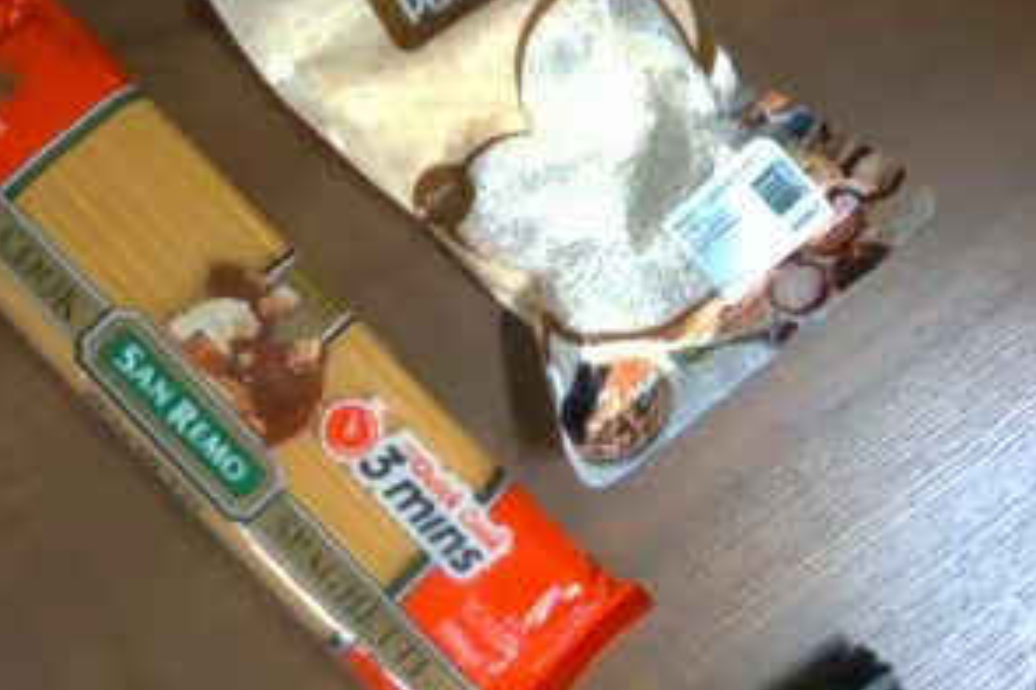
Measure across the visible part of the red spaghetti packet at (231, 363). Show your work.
Actual span ≈ 8.0 cm
Edges: (141, 454), (314, 281)
Apparent span = √((314 − 141)² + (454 − 281)²) = 245 px
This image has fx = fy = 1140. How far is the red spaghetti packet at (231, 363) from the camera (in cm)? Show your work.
Depth = focal length × actual span ÷ apparent span = 1140 × 8.0 ÷ 245 = 37.2 cm
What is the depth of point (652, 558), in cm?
41.4
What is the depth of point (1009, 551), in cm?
42.6
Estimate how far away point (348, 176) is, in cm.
40.8
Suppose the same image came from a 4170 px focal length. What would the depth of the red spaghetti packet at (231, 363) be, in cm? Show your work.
Depth = focal length × actual span ÷ apparent span = 4170 × 8.0 ÷ 245 = 136.2 cm
